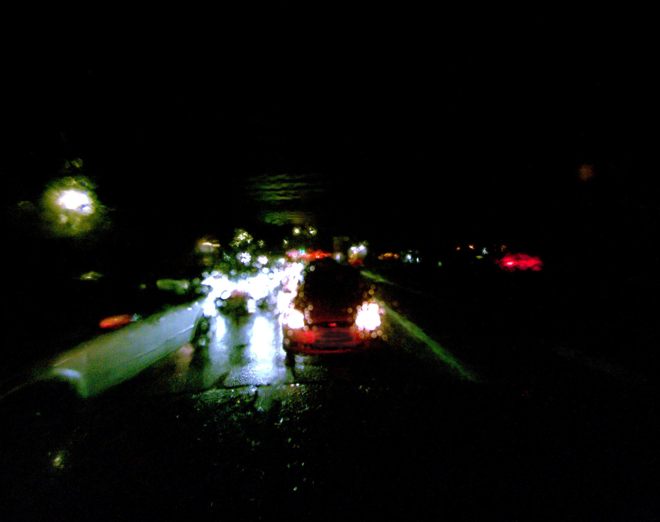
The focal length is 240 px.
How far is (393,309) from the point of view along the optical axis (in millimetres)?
7019

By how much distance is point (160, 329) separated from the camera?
10.8 ft

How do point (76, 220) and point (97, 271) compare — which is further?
point (97, 271)

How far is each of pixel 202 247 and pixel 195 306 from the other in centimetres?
2017

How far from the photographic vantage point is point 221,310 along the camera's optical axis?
7963mm

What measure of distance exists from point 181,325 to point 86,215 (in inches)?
508

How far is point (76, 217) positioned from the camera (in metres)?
11.2

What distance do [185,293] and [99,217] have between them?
1267 cm

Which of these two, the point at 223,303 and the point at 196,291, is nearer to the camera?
the point at 196,291

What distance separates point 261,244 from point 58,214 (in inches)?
2569

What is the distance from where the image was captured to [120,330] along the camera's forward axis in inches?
101

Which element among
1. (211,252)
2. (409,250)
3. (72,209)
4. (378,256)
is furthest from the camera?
(378,256)

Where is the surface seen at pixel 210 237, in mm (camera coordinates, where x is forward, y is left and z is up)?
(23891, 12100, 2349)

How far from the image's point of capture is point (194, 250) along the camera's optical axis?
21051 millimetres

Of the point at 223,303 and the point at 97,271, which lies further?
the point at 97,271

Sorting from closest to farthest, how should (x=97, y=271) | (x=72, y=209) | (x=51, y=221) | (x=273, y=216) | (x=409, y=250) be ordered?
(x=51, y=221) < (x=72, y=209) < (x=97, y=271) < (x=273, y=216) < (x=409, y=250)

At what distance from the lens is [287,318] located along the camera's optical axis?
3.73 meters

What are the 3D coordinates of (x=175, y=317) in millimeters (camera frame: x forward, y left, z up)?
(3651, 2388, -868)

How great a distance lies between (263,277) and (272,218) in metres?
11.2

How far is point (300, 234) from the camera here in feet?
263

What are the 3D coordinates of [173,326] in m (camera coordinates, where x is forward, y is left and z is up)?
(3.53, 2.34, -0.97)

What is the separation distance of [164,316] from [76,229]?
12.4 metres

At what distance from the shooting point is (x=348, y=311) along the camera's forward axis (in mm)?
3861
